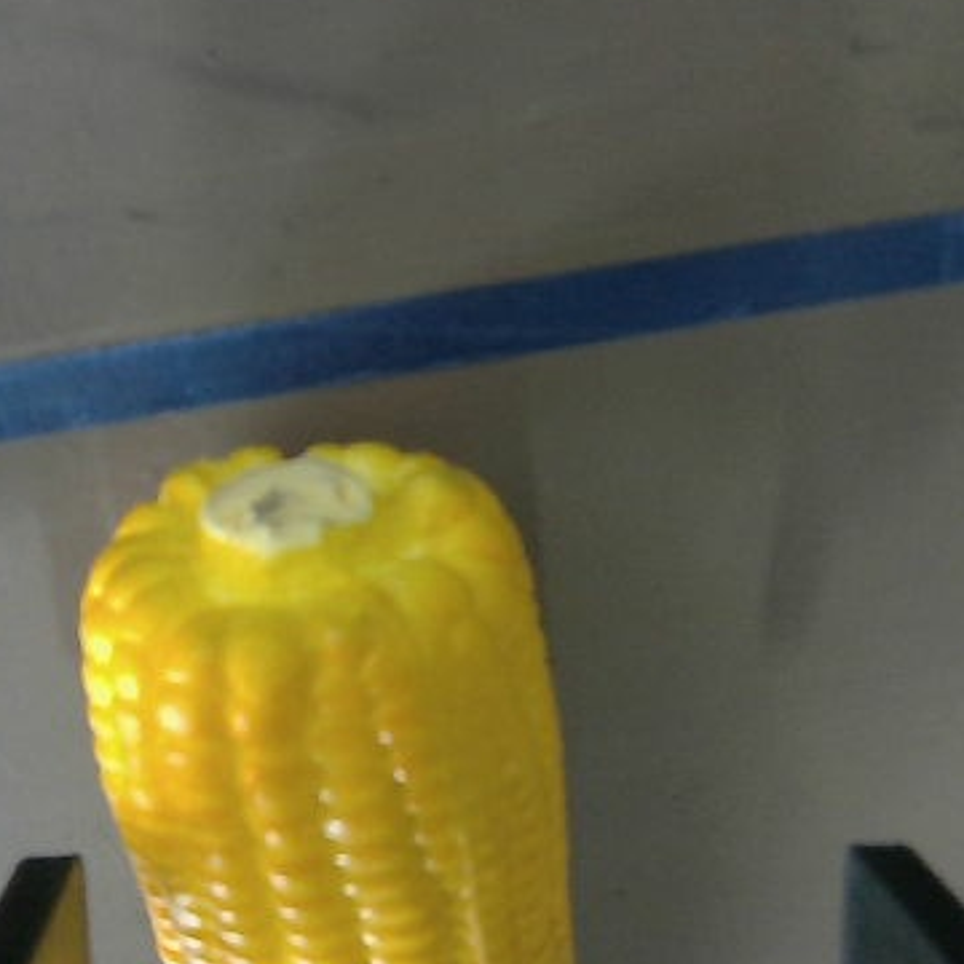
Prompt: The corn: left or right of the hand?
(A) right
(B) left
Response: (B) left

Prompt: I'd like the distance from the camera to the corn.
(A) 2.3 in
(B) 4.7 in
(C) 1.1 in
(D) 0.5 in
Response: (B) 4.7 in

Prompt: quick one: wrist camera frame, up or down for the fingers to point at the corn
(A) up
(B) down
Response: (A) up

